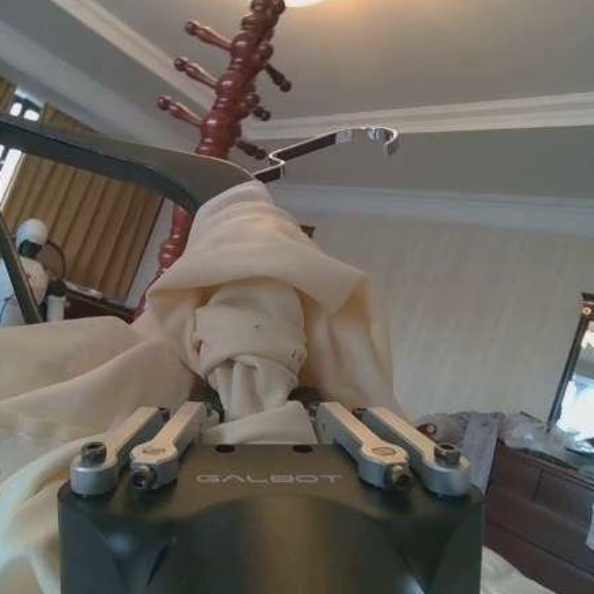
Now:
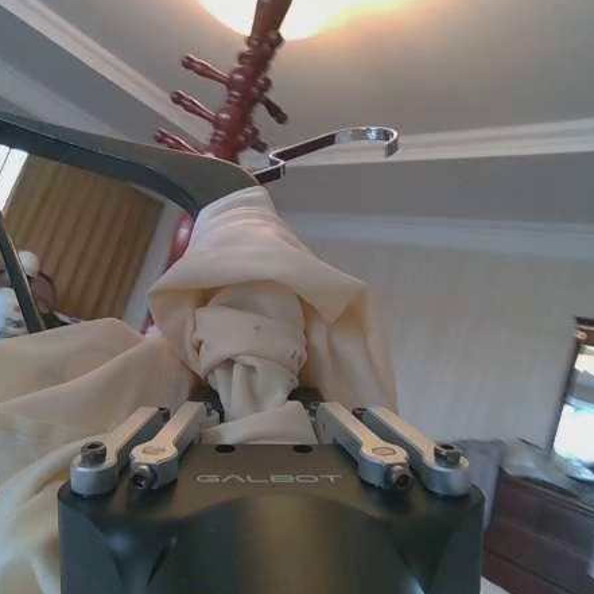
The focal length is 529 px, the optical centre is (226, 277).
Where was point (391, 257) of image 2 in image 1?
[399, 231]
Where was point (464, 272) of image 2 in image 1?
[472, 247]
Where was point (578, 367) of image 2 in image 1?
[583, 343]
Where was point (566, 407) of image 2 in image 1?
[570, 384]
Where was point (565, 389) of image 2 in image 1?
[569, 366]
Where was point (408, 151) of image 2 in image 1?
[414, 124]
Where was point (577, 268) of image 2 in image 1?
[586, 244]
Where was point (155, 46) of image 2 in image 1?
[164, 12]
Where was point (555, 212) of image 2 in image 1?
[567, 186]
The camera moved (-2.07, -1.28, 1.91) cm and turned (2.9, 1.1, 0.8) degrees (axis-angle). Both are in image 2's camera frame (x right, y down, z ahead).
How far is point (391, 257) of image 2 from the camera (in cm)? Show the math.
Match in image 1: (399, 231)
Lens distortion: small
Corrected for the turn = (399, 231) rotated by (-2.9, -1.1, -0.8) degrees = (387, 256)
Shift in x = 387 - 391 = -4 px, too small to triangulate
Depth: about 437.2 cm
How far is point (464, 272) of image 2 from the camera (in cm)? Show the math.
Match in image 1: (472, 247)
Lens distortion: small
Corrected for the turn = (472, 247) rotated by (-2.9, -1.1, -0.8) degrees = (459, 271)
Shift in x = 459 - 464 = -5 px, too small to triangulate
Depth: about 386.4 cm
